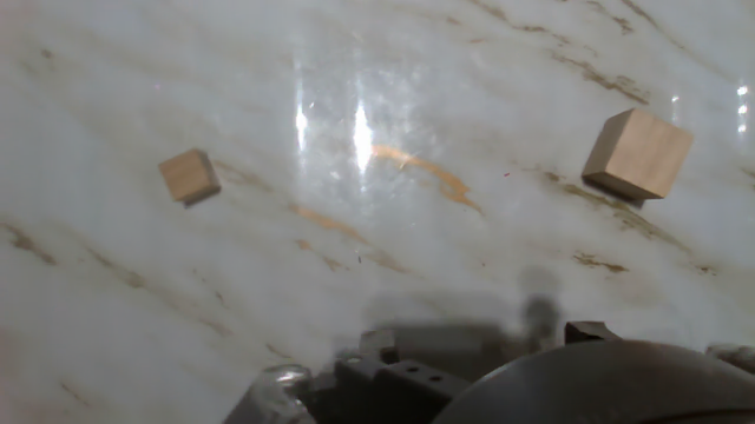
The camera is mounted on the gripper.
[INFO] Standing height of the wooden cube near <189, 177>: 2.8 centimeters
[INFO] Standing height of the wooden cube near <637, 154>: 4.9 centimeters
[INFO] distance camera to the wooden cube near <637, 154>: 38.5 centimeters
